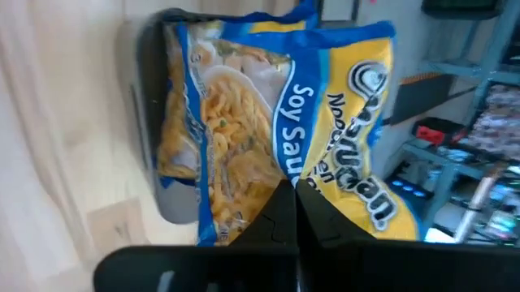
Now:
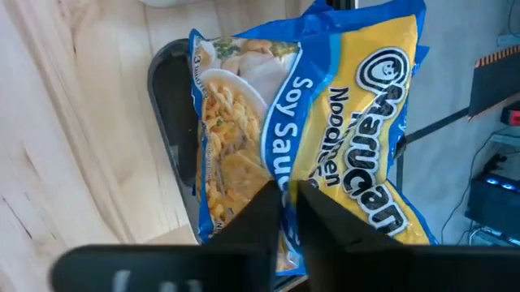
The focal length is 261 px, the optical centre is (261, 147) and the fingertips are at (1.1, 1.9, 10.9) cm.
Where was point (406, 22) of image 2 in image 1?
[382, 43]
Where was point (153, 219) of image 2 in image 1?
[101, 189]
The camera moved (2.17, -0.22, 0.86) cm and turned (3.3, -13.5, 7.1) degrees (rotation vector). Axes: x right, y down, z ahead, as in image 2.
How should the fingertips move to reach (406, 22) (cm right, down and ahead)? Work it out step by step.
In image 1: (382, 43)
Lens distortion: small
With the camera's turn undone = (382, 43) rotated by (-3.3, 13.5, -7.1) degrees = (447, 27)
Parallax in x = 447 − 406 = 41 px
Pixels from centre = 447 − 261 = 186 px
Depth = (focal length × move right − pixels from centre × move ahead) / parallax = (261 × 2.17 − 186 × 0.86) / 41 = (566.37 − 159.96) / 41 = 406.41 / 41 = 9.9 cm
Right of the camera = (x − centre x) × depth / focal length = (406 − 261) × 9.9 / 261 = 5.5 cm
Down from the camera = (y − centre y) × depth / focal length = (22 − 147) × 9.9 / 261 = -4.7 cm
From the fingertips = (right, down, depth) − fingertips = (5.5, -4.7, 9.9) − (1.1, 1.9, 10.9) = (4.4, -6.6, -1.0) cm
Would closing now pinch that exact spot? no
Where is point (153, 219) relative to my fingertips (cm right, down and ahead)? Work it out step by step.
In image 1: (101, 189)
Lens distortion: small
With the camera's turn undone = (101, 189) rotated by (-3.3, 13.5, -7.1) degrees = (181, 214)
Parallax in x = 181 − 153 = 28 px
Pixels from centre = 181 − 261 = -80 px
Depth = (focal length × move right − pixels from centre × move ahead) / parallax = (261 × 2.17 − (-80) × 0.86) / 28 = (566.37 − (-68.8)) / 28 = 635.17 / 28 = 22.7 cm
Right of the camera = (x − centre x) × depth / focal length = (153 − 261) × 22.7 / 261 = -9.4 cm
Down from the camera = (y − centre y) × depth / focal length = (219 − 147) × 22.7 / 261 = 6.3 cm
From the fingertips = (right, down, depth) − fingertips = (-9.4, 6.3, 22.7) − (1.1, 1.9, 10.9) = (-10.5, 4.4, 11.8) cm
Would closing now pinch that exact spot? no
